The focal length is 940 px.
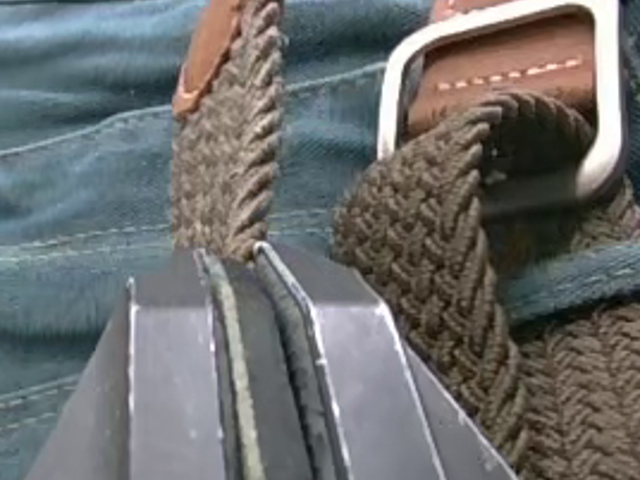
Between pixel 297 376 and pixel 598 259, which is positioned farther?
pixel 598 259

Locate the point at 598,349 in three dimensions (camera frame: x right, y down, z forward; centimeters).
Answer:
(3.9, 1.6, 13.9)

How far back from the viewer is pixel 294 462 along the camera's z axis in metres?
0.064

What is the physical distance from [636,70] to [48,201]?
0.135 m

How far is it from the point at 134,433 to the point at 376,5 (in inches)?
7.12

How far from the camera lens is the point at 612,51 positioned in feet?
0.564

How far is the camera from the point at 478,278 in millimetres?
136

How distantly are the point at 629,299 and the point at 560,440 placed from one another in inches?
1.19

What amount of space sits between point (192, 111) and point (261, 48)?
0.055ft

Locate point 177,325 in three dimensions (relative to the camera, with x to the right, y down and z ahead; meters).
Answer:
(-0.011, 0.007, 0.071)

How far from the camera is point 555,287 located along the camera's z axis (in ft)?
0.488

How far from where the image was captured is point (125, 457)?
0.199 feet

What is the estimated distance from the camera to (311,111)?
0.217m

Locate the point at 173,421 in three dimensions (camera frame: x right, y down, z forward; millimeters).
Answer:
(-10, 12, 63)

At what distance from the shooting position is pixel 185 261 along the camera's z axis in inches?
3.35

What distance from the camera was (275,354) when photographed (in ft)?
0.240

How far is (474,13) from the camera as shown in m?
0.192

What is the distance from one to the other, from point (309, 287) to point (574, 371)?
69 mm
